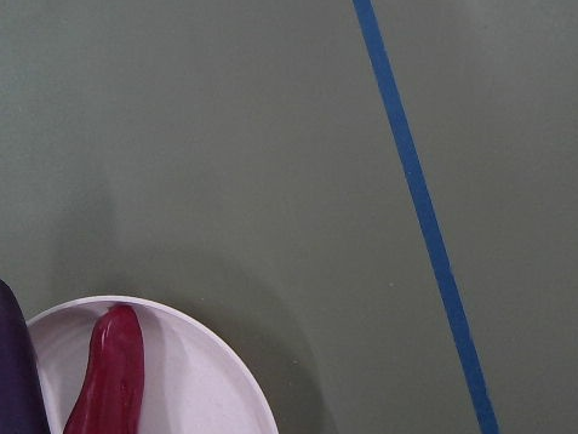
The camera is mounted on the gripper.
Prompt: How far is point <345, 341> from point <440, 312>? Measure in centimeters. Just the number.
Response: 5.8

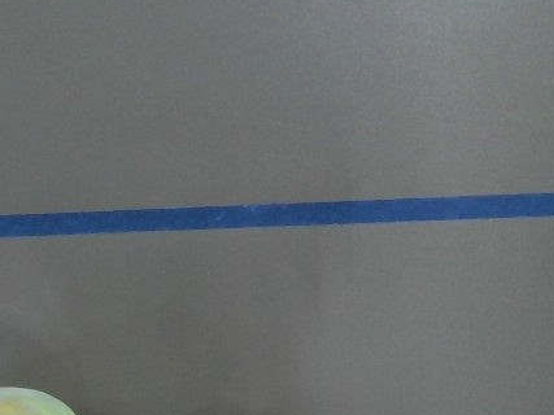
Prompt: How far is point <323, 378> from point <130, 132>? Measure in centimeters. Just the number.
Response: 13.7

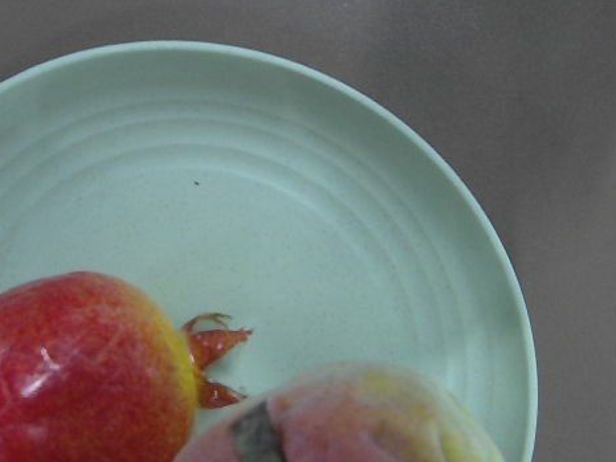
Prompt: How far is point <443, 424> from point <156, 180>? Measure in centimeters. Just the number.
Response: 12.0

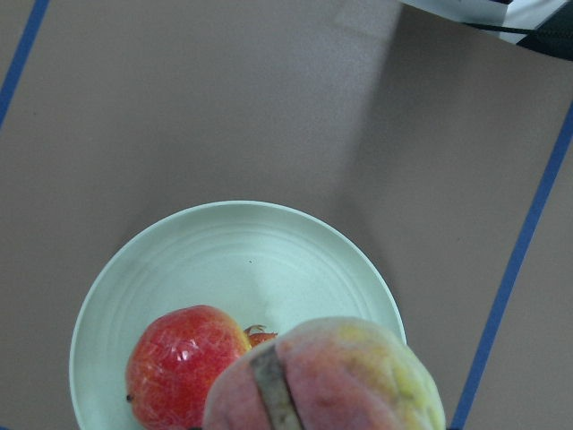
Prompt: How far is point <230, 232> from point <111, 215>? Measure in centimeters. Just the number.
Response: 9.2

